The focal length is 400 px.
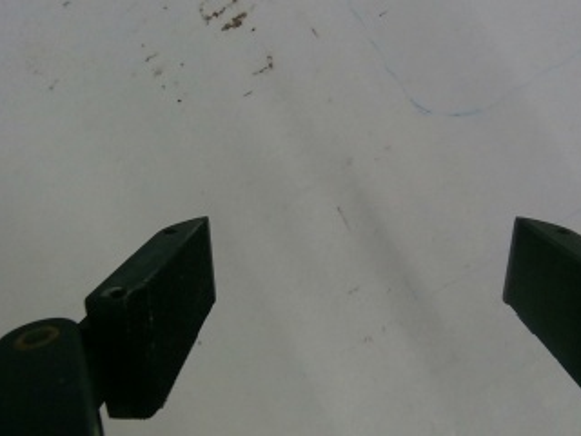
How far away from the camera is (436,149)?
20.8cm

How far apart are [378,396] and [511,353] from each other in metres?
0.073

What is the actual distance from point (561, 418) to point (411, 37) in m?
0.216

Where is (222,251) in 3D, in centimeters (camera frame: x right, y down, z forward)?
(-3.8, 1.9, 22.7)

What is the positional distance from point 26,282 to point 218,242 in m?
0.122

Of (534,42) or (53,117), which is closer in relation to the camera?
(534,42)

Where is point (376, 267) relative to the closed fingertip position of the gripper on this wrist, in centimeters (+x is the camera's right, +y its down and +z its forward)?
(2.9, 2.1, 9.9)

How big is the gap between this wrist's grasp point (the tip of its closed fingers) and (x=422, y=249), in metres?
0.110

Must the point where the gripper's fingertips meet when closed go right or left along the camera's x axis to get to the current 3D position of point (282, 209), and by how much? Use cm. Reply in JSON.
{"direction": "left", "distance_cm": 2.2}

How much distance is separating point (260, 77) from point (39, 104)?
0.456 ft

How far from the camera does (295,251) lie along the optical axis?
0.219 metres

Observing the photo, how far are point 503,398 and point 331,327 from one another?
0.096 m

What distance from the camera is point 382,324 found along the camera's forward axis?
209 mm

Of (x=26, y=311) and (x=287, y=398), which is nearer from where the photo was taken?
(x=287, y=398)

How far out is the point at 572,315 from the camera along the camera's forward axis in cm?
7.4

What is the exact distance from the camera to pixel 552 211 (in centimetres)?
19.5

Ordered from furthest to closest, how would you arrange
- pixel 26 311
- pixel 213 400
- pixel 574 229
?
pixel 26 311
pixel 213 400
pixel 574 229

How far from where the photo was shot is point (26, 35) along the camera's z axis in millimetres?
257

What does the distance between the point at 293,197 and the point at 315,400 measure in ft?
0.367

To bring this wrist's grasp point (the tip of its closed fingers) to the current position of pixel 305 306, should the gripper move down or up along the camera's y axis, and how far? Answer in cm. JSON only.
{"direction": "down", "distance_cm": 4.2}

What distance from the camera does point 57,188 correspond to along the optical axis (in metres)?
0.248

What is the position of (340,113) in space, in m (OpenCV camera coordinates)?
(0.028, -0.058, 0.218)

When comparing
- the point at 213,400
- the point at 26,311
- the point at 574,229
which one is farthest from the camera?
the point at 26,311

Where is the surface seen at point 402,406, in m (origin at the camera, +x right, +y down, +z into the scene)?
(0.059, 0.100, 0.205)

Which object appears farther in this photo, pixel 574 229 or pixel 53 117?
pixel 53 117

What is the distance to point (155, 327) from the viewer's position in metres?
0.075

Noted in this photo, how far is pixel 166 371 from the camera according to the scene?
0.079 metres
